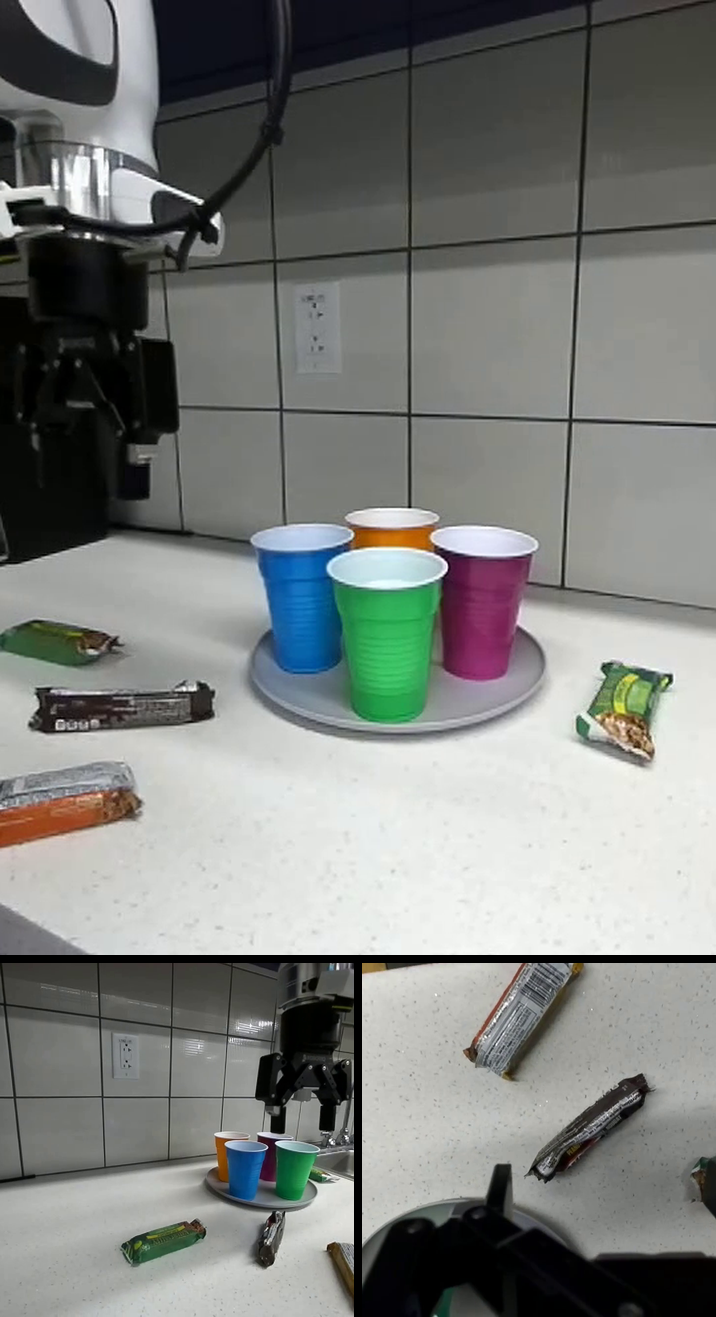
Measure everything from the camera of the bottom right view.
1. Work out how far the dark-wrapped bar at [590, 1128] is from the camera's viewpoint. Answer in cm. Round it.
32 centimeters
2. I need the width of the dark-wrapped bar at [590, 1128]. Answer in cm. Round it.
3 centimeters
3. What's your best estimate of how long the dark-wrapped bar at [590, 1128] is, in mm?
135 millimeters
